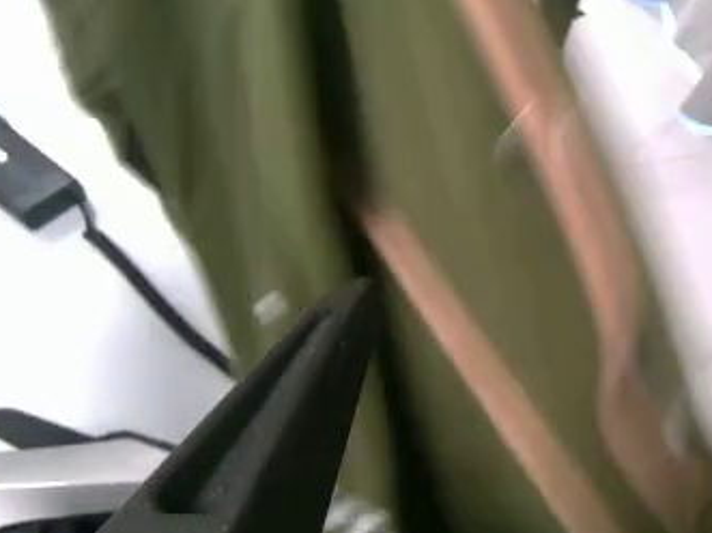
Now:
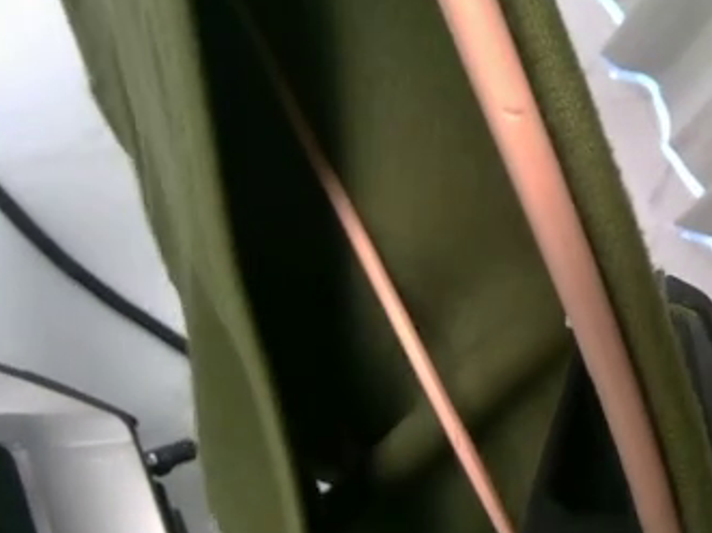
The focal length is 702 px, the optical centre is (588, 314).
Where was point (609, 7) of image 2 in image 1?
[687, 67]
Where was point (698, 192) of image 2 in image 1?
out of view
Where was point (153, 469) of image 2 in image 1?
out of view
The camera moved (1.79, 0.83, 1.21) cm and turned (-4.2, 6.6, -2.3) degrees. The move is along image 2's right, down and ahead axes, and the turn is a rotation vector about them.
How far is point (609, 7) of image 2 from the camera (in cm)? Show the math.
Same point in image 1: (687, 67)
Lens distortion: small
With the camera's turn undone = (687, 67) rotated by (4.2, -6.6, 2.3) degrees = (618, 13)
Disparity in x = 618 - 609 = 9 px, too small to triangulate
Depth ≈ 156.0 cm
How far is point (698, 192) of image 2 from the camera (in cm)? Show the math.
Same point in image 1: out of view, so can't triangulate
Depth ≈ 147.2 cm
